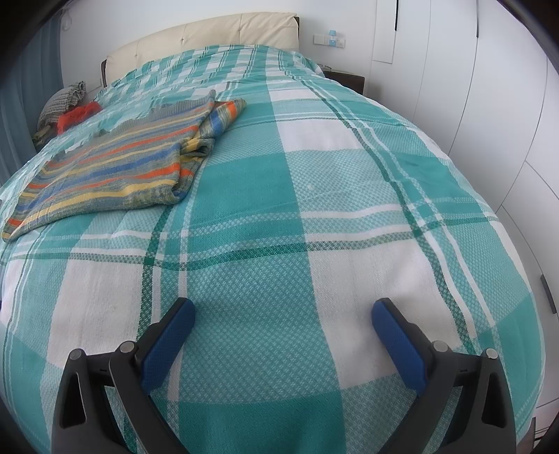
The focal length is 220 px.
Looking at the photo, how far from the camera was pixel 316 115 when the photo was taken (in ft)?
0.75

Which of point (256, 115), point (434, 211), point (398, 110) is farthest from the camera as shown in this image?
point (398, 110)

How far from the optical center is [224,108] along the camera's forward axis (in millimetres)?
234

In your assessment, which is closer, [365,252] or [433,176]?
[365,252]

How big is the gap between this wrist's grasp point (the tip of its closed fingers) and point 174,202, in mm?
100

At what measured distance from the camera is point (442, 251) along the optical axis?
0.10 meters

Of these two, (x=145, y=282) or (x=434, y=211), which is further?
(x=434, y=211)

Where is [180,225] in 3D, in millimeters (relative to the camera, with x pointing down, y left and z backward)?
(-9, 63, -122)

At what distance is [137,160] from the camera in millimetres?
179

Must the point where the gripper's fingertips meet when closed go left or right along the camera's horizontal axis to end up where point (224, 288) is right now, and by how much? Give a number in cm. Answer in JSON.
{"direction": "left", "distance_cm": 2.8}

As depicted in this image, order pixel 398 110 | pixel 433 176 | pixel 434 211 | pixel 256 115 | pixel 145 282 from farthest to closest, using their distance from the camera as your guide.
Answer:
pixel 398 110 > pixel 256 115 > pixel 433 176 > pixel 434 211 > pixel 145 282

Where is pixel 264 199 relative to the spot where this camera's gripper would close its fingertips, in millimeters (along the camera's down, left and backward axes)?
(-62, 12, -7)

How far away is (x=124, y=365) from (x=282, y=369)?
0.06m

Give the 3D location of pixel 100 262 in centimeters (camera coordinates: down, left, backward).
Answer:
(1.5, 11.5, -9.9)

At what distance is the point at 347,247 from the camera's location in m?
0.11

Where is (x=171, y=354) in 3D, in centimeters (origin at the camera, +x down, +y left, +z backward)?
(4.6, 4.4, -6.8)

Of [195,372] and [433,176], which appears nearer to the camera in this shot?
[195,372]

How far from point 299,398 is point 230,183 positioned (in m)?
0.14

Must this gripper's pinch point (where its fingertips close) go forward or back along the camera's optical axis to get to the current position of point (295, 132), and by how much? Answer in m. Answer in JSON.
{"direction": "forward", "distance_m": 0.069}

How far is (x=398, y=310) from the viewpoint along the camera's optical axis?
8.0 cm

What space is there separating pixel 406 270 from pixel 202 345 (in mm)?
106

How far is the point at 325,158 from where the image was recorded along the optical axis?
0.17 m

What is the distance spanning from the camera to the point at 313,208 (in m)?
0.13

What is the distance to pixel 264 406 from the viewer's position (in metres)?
0.06

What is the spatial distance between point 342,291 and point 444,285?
6.3 centimetres

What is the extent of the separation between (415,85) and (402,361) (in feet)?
4.79

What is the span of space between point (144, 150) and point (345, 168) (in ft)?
0.70
